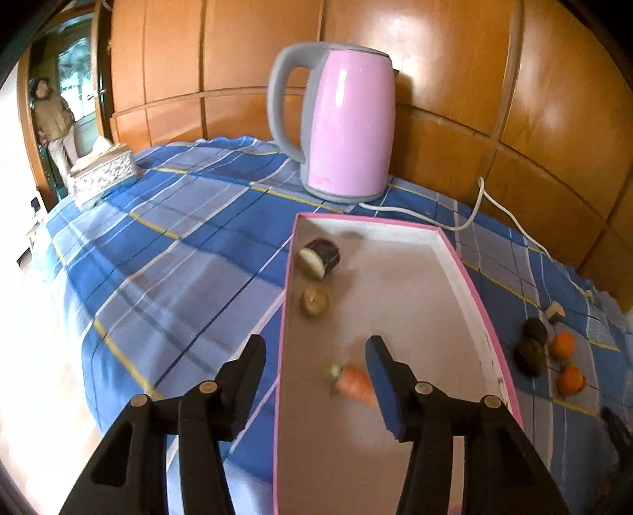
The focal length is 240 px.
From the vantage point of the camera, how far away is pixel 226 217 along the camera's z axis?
32.7 cm

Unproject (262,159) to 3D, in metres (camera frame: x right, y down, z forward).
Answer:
(-0.114, -0.253, 0.479)

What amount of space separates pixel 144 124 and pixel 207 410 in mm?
1145

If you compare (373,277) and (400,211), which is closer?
(373,277)

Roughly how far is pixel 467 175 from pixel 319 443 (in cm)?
52.6

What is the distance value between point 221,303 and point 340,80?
304 mm

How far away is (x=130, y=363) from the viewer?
0.530ft

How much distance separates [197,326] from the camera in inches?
7.82

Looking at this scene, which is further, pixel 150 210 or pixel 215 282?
pixel 150 210

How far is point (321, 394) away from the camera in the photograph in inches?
6.62

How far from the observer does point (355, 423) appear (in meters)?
0.15

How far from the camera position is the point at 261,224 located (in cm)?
31.7

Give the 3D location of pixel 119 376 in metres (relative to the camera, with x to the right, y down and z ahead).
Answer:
(-0.178, 0.091, 0.154)

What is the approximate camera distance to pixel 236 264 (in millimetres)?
260

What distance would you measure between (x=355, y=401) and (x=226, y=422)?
0.426 ft

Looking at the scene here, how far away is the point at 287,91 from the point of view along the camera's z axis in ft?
1.49

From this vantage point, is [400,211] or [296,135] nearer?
[400,211]

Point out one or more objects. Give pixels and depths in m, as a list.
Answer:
- carrot (354, 383): 0.158 m
- pink kettle (344, 127): 0.284 m
- small round brownish fruit (315, 300): 0.203 m
- blue checked cloth (166, 254): 0.268 m
- pink-rimmed tray (478, 306): 0.205 m
